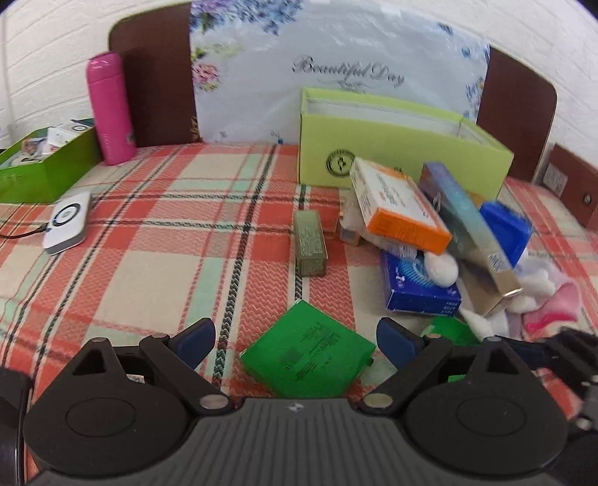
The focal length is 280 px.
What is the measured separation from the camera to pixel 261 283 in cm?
21.7

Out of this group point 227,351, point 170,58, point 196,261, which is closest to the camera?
point 227,351

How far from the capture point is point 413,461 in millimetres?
39

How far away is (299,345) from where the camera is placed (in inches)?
6.33

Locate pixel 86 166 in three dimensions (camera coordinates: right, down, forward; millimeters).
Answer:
(-350, -145, 351)

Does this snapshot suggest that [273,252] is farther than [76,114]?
No

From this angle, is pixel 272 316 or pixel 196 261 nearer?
pixel 272 316

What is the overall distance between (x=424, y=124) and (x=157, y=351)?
47.4 centimetres

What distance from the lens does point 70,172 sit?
31.4 cm

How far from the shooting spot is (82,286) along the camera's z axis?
19.4cm

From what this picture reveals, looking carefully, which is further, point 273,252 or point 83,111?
point 83,111

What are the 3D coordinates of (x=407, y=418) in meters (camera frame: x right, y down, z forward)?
(0.026, 0.038, 0.051)

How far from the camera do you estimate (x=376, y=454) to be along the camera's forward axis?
43 mm

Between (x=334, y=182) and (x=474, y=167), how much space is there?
0.593 ft

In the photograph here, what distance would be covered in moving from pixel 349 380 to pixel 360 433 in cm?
10.3

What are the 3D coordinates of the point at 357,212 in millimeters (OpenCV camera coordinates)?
(54, -34, 233)

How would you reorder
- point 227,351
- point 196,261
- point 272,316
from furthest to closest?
point 196,261, point 272,316, point 227,351

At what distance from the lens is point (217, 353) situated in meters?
0.17

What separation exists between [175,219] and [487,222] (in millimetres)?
300

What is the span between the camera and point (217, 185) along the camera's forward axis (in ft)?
1.03

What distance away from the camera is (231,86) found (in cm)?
36.7

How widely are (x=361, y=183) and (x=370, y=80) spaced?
0.820 ft

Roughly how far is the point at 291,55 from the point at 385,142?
0.687 ft
